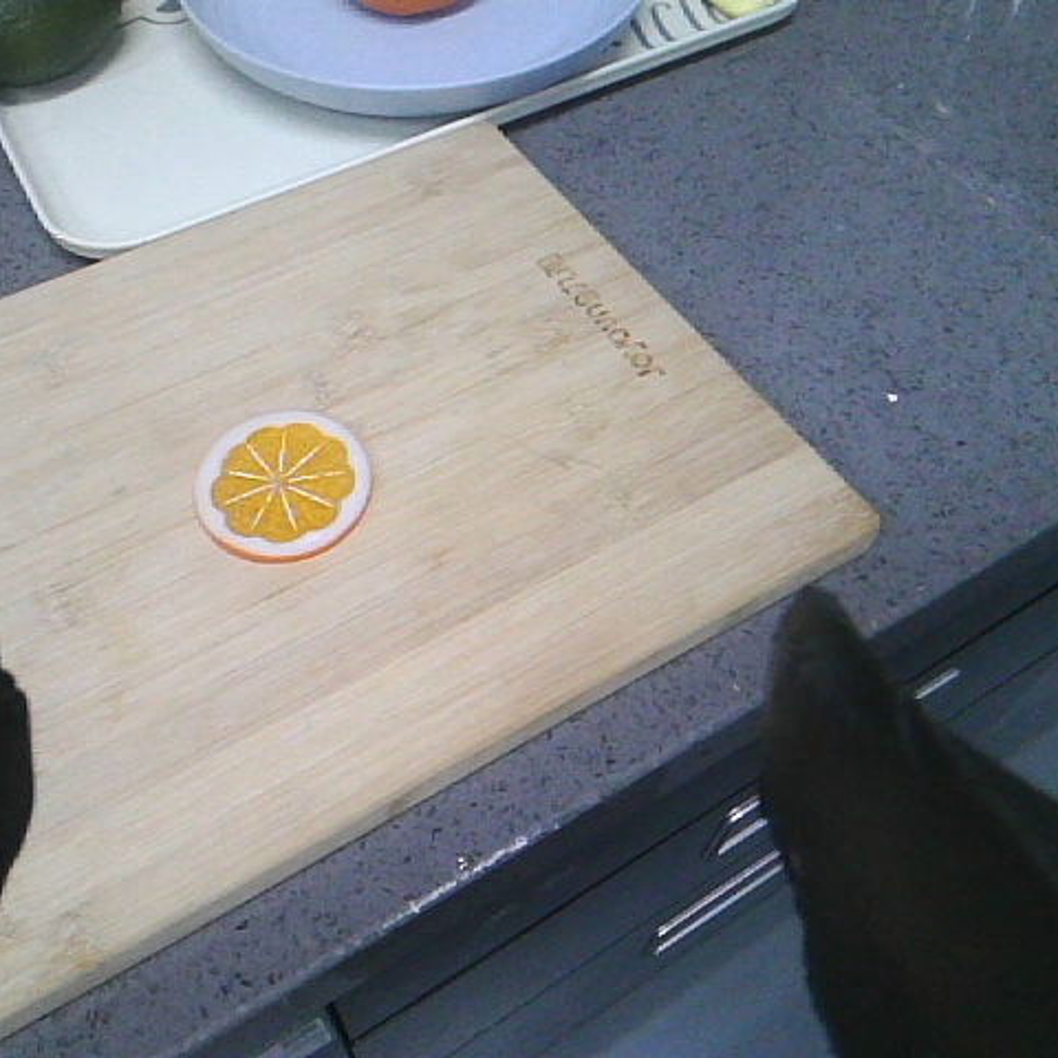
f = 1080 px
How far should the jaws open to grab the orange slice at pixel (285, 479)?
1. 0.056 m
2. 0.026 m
1.
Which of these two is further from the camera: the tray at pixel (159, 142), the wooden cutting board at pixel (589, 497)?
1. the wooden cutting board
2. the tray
2.
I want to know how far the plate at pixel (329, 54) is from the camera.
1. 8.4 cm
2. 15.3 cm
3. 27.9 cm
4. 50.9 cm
4.
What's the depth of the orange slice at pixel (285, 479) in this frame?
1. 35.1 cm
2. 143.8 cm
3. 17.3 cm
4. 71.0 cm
1.
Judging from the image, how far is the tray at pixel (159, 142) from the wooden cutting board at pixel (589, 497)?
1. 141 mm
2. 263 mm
2.
